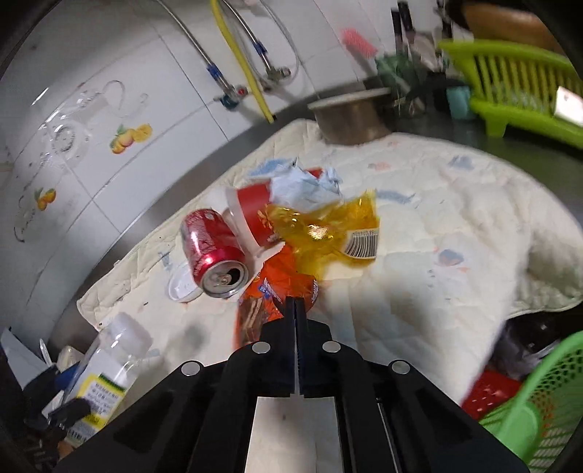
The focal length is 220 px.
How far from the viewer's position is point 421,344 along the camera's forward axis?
12.3cm

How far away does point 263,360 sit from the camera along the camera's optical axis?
7.4 centimetres

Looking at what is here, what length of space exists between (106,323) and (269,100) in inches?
26.31

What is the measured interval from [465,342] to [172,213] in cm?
51.5

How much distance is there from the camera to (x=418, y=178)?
9.54 inches

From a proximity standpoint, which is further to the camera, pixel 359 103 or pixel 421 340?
pixel 359 103

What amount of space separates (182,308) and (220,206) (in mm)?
161

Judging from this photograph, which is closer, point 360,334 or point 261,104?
point 360,334

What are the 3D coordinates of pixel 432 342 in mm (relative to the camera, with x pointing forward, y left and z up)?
(119, -96, -64)

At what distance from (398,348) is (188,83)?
0.589 m

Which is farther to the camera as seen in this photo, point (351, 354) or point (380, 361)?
point (380, 361)

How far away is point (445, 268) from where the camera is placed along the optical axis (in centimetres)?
15.0

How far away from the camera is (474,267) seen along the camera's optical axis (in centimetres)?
13.4

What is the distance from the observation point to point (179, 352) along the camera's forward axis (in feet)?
0.737

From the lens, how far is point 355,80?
44.7 cm

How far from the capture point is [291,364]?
0.243 ft

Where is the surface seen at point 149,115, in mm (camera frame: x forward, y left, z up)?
(350, 303, 286)

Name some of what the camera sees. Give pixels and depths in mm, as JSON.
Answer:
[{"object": "orange wrapper", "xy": [271, 291], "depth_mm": 171}]
